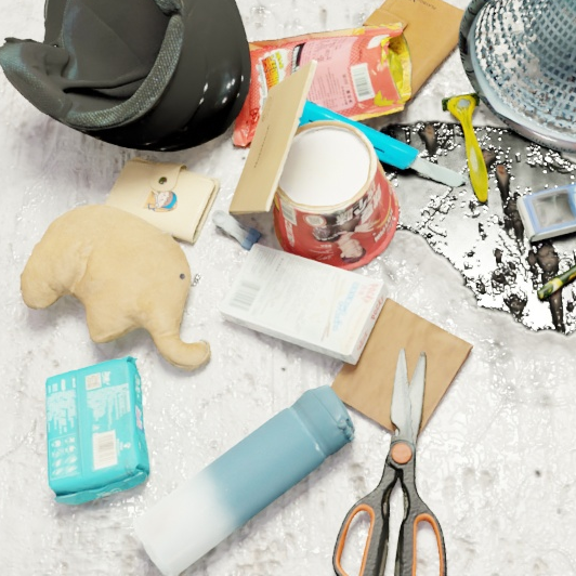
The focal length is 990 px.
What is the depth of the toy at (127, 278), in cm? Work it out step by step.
Opposite edges: (27, 259), (210, 356)
Real size across the line of sight ≈ 21.4 cm
Size in pixels = √((210 − 27)² + (356 − 259)²) = 207 px
Depth = focal length × real size / size in pixels = 990 × 21.4 / 207 = 102.3 cm
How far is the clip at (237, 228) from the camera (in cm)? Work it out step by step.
Opposite edges: (213, 212), (256, 243)
Real size across the line of sight ≈ 5.7 cm
Size in pixels = √((256 − 213)² + (243 − 212)²) = 53 px
Depth = focal length × real size / size in pixels = 990 × 5.7 / 53 = 106.5 cm
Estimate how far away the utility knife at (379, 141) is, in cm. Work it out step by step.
Opposite edges: (301, 111), (463, 184)
Real size across the line of sight ≈ 19.1 cm
Size in pixels = √((463 − 301)² + (184 − 111)²) = 178 px
Depth = focal length × real size / size in pixels = 990 × 19.1 / 178 = 106.2 cm
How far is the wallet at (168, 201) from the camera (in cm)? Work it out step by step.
Opposite edges: (120, 172), (208, 216)
Real size across the line of sight ≈ 11.0 cm
Size in pixels = √((208 − 120)² + (216 − 172)²) = 98 px
Depth = focal length × real size / size in pixels = 990 × 11.0 / 98 = 111.1 cm
